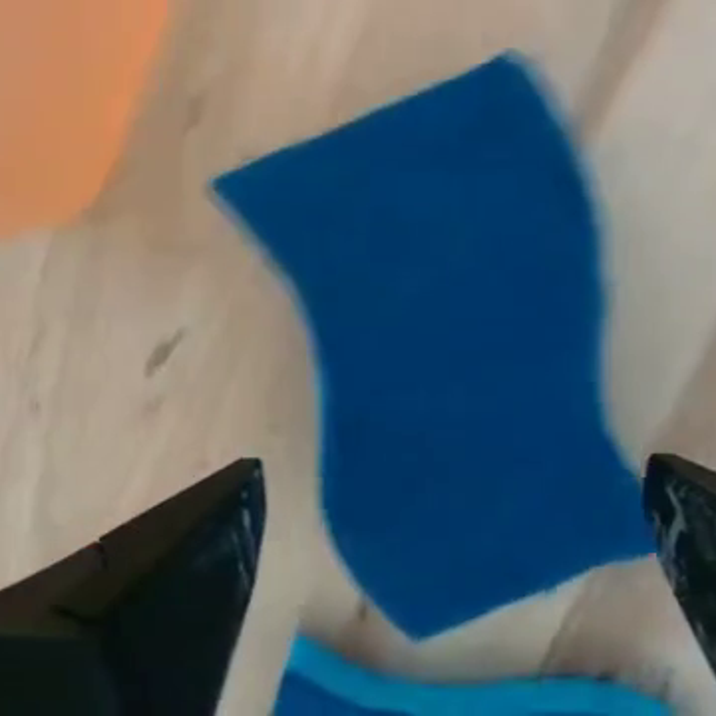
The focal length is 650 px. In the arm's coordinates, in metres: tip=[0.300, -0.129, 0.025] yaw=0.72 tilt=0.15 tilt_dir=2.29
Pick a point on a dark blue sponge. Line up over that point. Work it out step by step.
Dark blue sponge: at (458, 341)
Spot straight below the gripper: (435, 415)
Gap right in the picture ≈ 0.005 m
Gap up in the picture ≈ 0.017 m
Picture right, in the arm's axes = (cos(yaw), sin(yaw)) = (cos(0.72), sin(0.72)) = (0.752, 0.659)
Picture up, in the arm's axes = (-sin(yaw), cos(yaw)) = (-0.659, 0.752)
Move = gap right · picture right + gap up · picture up = 0.005 · (0.752, 0.659) + 0.017 · (-0.659, 0.752) = (-0.007, 0.016) m
Goal = tip + move = (0.300, -0.129) + (-0.007, 0.016) = (0.293, -0.113) m
Distance to move = √((-0.007)² + 0.016²) = 0.017 m
Already lined up (within 0.02 m)? 0.017 < 0.02, so yes
